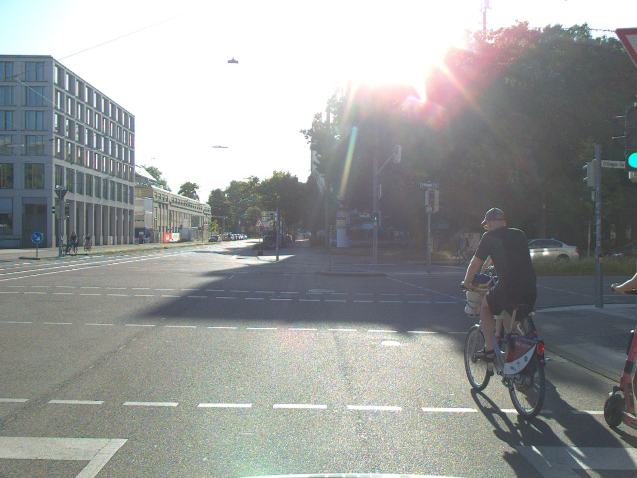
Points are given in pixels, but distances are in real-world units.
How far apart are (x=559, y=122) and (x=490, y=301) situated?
131 ft

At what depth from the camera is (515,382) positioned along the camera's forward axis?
6.16m

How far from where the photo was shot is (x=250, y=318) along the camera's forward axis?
12487mm

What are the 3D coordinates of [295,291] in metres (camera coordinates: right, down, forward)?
(-0.65, 1.41, 18.25)

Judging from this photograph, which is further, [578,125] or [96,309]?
[578,125]

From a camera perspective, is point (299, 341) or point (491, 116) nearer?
point (299, 341)

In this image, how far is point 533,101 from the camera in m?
44.1

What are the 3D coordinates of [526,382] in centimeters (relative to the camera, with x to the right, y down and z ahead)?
(187, 123, 577)

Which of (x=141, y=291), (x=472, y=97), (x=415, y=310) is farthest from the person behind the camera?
(x=472, y=97)

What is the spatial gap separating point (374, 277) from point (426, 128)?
83.1 feet

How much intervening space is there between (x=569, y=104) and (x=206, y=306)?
36.5 meters

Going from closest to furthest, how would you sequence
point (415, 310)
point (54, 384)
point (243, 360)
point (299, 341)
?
point (54, 384), point (243, 360), point (299, 341), point (415, 310)

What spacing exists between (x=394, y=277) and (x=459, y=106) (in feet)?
80.4

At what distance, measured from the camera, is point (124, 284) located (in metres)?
19.2

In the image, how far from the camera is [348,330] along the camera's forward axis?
35.9 feet

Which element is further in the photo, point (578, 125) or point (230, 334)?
point (578, 125)

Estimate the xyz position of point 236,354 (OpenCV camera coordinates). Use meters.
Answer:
(-1.10, 1.47, 8.60)

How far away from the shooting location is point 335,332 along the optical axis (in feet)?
35.2

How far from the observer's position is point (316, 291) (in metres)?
18.4

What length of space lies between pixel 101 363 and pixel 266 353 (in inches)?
85.6

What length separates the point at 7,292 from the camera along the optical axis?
53.5 ft

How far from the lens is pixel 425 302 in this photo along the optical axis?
52.5 ft

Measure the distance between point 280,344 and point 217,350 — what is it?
3.52 ft
